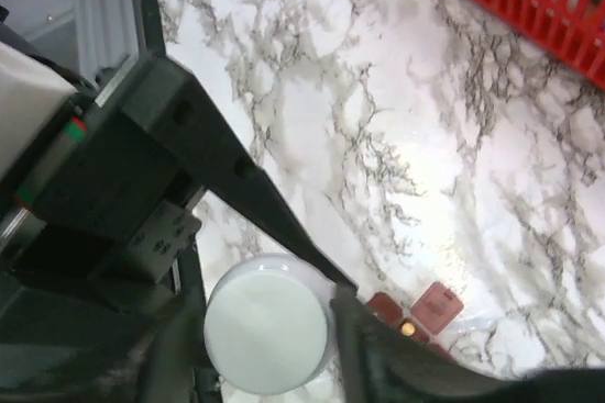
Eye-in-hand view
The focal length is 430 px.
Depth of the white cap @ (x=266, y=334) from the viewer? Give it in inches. Maybe 5.1 in.
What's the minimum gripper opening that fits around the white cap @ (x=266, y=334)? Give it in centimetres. 3.7 cm or so.
